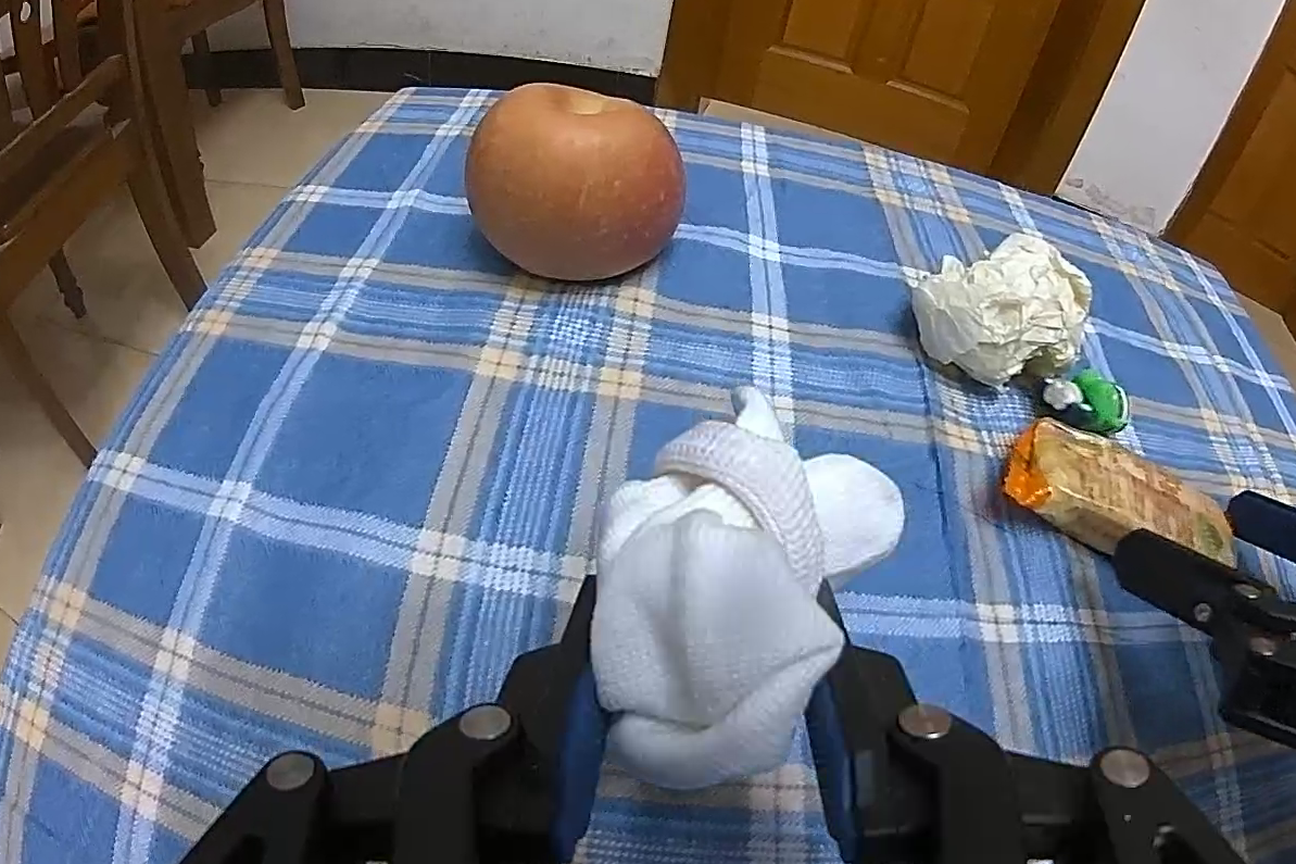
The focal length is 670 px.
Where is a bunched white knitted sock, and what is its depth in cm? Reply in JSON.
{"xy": [713, 631], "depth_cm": 8.8}
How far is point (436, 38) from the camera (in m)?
1.318
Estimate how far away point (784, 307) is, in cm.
24.0
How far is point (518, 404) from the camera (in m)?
0.191
